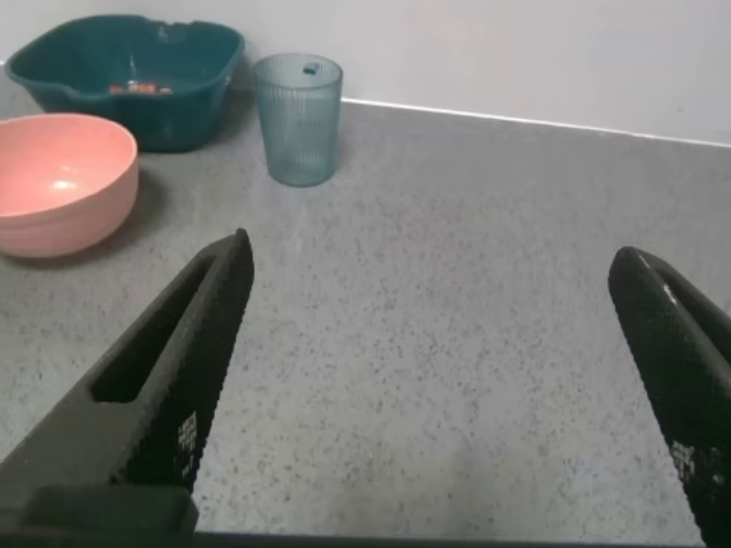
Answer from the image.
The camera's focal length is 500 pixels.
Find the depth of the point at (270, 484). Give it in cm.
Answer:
29.2 centimetres
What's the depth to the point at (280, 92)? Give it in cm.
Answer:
44.1 centimetres
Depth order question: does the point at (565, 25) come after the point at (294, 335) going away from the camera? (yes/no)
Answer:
Yes
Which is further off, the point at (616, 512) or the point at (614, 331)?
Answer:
The point at (614, 331)
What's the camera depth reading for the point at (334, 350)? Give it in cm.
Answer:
36.6 centimetres
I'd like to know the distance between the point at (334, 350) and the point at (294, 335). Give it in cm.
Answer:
3.3 centimetres
